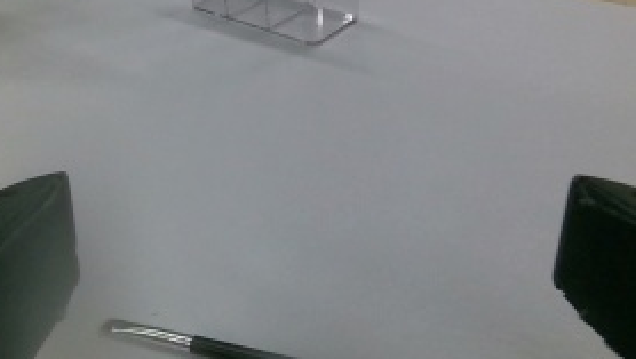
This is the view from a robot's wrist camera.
The distance from the camera to point (380, 206) is 9 inches.
The distance between the camera and point (287, 330) comes out to 7 inches.
Point (60, 88) is at a depth of 12 inches.
The camera depth at point (296, 149) is 10 inches.
The camera is separated from point (410, 188) by 9 inches.
Along the camera's viewing axis, point (454, 218) is 9 inches out.
In this image, the depth of point (271, 165) is roughly 10 inches.
The real-world distance between point (296, 149) and point (60, 88) is approximately 6 inches.
